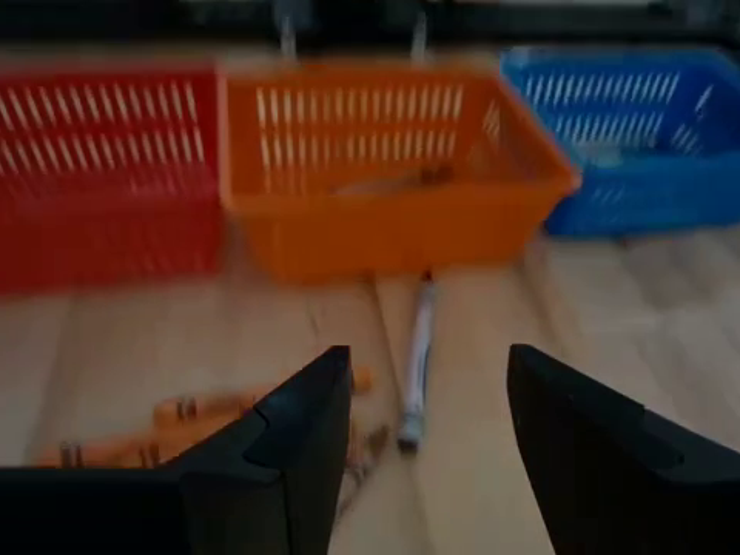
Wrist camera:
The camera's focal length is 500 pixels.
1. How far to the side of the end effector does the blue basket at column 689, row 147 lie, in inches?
About 7.7 inches to the right.
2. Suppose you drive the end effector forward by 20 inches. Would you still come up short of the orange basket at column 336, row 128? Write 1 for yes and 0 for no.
0
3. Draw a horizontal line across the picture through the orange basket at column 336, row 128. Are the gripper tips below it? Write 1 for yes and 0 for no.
1.
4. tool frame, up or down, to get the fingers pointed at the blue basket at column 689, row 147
For pointing at the blue basket at column 689, row 147, the required vertical shift in the end effector's frame is up.
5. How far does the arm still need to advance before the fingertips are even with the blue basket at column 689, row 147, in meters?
0.247 meters.
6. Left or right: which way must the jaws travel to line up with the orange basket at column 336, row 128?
For the orange basket at column 336, row 128, it's left.
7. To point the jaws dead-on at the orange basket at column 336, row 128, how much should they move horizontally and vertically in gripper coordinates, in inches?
Shift 1.4 inches to the left and 1.4 inches up.
